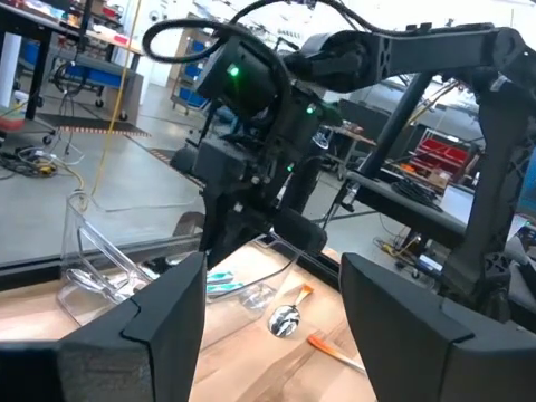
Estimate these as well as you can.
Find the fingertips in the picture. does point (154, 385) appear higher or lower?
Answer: Lower.
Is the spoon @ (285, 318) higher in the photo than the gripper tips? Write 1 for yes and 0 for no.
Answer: 0.
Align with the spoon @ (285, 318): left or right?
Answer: Right.
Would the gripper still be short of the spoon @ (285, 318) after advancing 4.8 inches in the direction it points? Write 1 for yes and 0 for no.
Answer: 1
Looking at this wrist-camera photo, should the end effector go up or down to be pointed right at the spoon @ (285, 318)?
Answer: Down.
